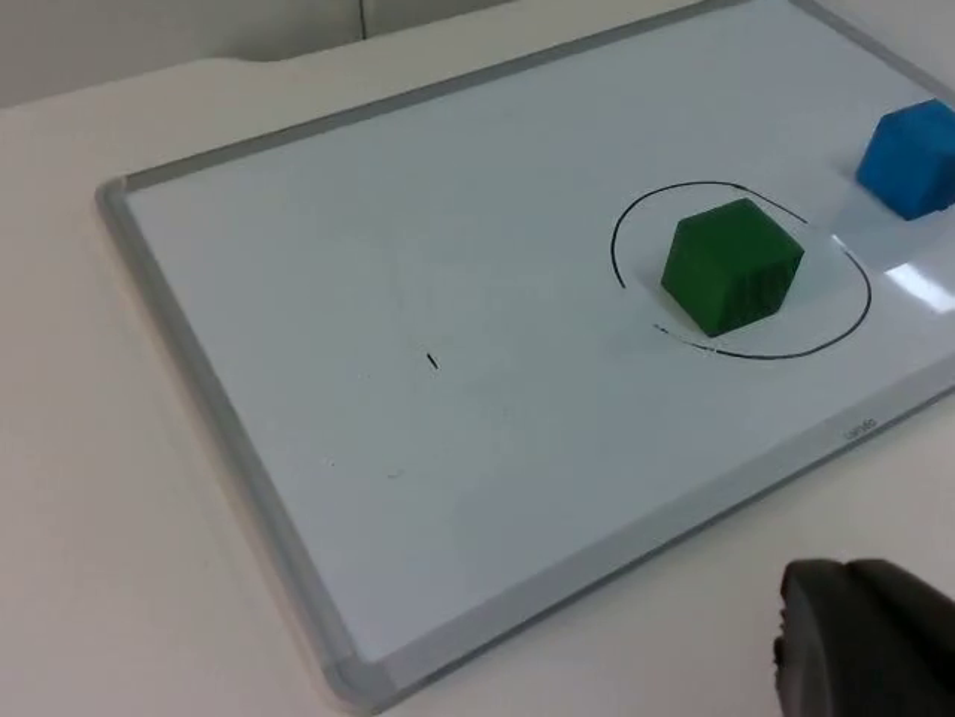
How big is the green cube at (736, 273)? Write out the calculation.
Physical size ≈ 7.7 cm
Opposite edges: (683, 219), (775, 312)
Size in pixels = √((775 - 683)² + (312 - 219)²) = 131 px
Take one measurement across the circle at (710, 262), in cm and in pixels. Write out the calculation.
Physical size ≈ 15.7 cm
Opposite edges: (619, 217), (852, 333)
Size in pixels = √((852 - 619)² + (333 - 217)²) = 260 px
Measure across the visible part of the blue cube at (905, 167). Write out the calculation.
Physical size ≈ 6.7 cm
Opposite edges: (905, 109), (905, 218)
Size in pixels = 218 - 109 = 109 px
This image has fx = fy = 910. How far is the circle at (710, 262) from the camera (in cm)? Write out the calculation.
Distance from the camera = focal length × physical size / size in pixels = 910 × 15.7 / 260 = 55.0 cm
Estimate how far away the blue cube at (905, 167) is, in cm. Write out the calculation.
Distance from the camera = focal length × physical size / size in pixels = 910 × 6.7 / 109 = 55.9 cm
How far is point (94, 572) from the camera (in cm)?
41.9
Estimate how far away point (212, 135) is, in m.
0.64
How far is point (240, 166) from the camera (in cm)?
61.2
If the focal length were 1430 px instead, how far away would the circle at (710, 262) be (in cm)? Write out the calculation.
Distance from the camera = focal length × physical size / size in pixels = 1430 × 15.7 / 260 = 86.3 cm
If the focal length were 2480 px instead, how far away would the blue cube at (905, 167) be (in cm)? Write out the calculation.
Distance from the camera = focal length × physical size / size in pixels = 2480 × 6.7 / 109 = 152.4 cm
